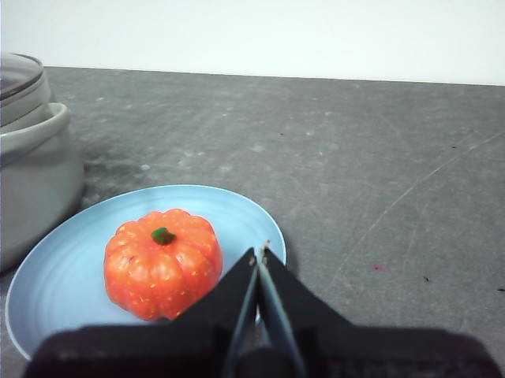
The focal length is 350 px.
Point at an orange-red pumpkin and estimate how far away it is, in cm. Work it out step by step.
Position in the image: (163, 264)
Edges: (103, 272), (221, 257)
Apparent size = sqrt((221 - 103)^2 + (272 - 257)^2) = 119 px
Physical size ≈ 7.6 cm
Distance = focal length * physical size / apparent size = 350 * 7.6 / 119 = 22.4 cm
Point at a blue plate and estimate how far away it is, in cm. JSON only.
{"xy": [55, 284], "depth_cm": 27.7}
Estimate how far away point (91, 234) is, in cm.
31.9
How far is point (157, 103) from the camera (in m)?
0.633
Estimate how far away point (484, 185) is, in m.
0.378
